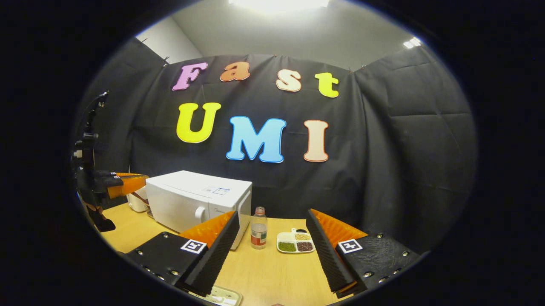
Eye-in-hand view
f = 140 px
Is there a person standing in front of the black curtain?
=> No, there is no person in front of the curtain.
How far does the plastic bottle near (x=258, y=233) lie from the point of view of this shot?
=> 417 mm
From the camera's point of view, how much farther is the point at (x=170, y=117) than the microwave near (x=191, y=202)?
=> 432 mm
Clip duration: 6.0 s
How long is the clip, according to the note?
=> 6.0 s
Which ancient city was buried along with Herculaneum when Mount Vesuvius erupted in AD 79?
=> Pompeii
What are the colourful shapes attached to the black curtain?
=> Letters of the alphabet
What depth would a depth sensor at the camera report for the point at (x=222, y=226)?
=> 102 mm
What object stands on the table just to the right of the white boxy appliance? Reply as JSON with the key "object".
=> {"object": "bottle"}
